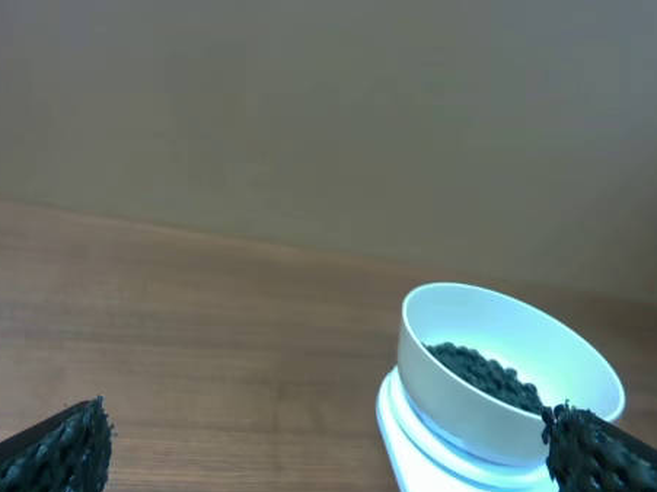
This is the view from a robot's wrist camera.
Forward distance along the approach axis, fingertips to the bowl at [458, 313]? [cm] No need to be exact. 29 cm
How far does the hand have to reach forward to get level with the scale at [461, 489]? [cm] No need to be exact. 15 cm
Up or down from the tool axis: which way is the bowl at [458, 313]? down
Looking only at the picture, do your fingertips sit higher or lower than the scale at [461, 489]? higher
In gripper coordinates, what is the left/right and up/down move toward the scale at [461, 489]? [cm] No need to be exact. 8 cm right, then 21 cm down
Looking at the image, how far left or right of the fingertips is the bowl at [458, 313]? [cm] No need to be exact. 11 cm right
